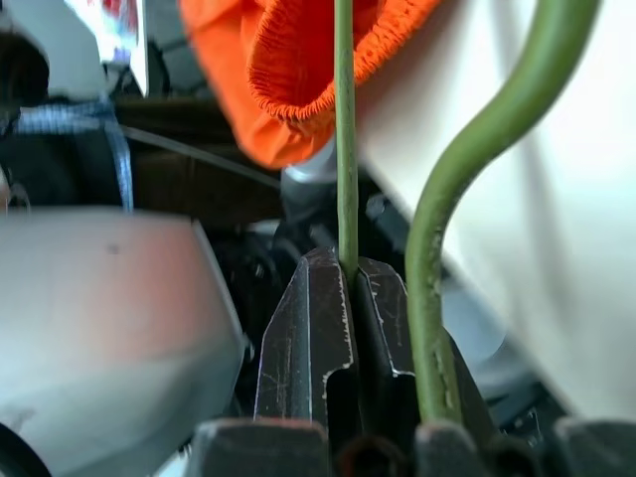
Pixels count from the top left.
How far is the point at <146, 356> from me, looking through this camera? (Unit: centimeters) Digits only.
24.8
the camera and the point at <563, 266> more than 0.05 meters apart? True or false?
True
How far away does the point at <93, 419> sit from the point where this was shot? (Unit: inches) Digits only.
9.0
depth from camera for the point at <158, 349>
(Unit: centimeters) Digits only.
25.4
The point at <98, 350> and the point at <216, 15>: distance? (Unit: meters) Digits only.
0.209
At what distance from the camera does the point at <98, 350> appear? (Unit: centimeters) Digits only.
23.9
